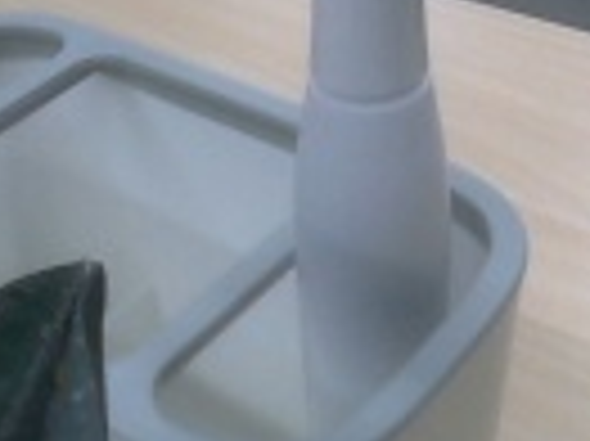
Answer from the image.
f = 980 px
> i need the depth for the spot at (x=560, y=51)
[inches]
16.3
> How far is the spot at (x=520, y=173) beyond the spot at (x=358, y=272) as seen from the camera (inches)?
8.1
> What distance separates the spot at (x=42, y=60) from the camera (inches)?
8.9
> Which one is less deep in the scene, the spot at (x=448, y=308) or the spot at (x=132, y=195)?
spot at (x=448, y=308)
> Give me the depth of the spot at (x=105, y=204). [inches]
9.9
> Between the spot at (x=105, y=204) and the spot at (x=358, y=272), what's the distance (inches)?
4.8
